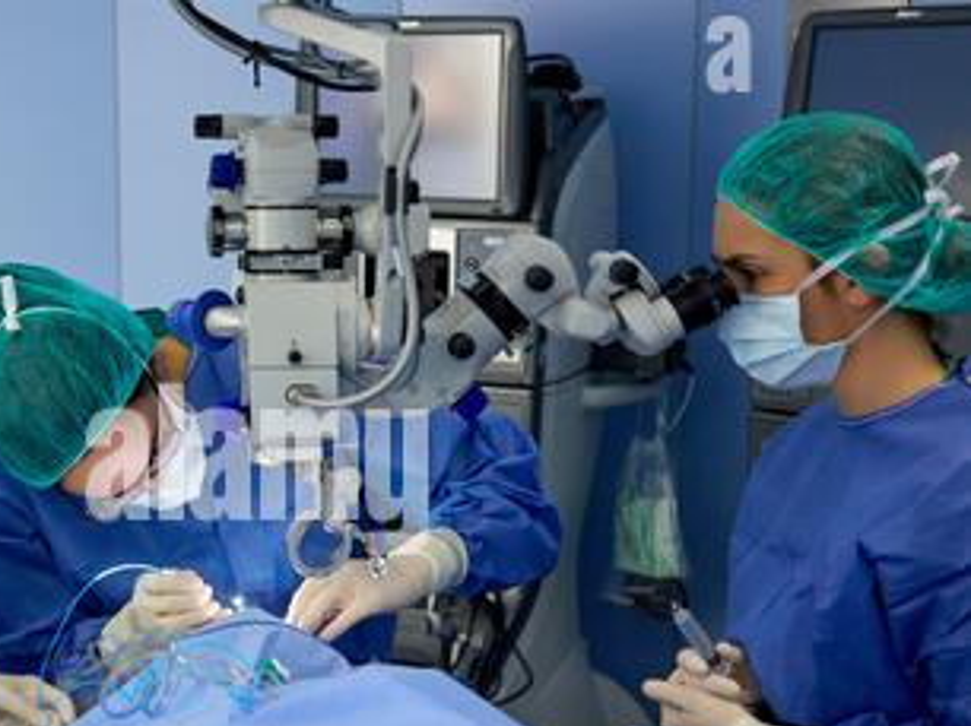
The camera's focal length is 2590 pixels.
farther one between the cable at pixel x=401, y=271 and the white face mask at pixel x=169, y=467: The white face mask.
the surgical face mask at pixel x=782, y=315 tip-to-tip length: 0.27 m.
depth at the green surgical cap at pixel x=46, y=366: 2.33 m.
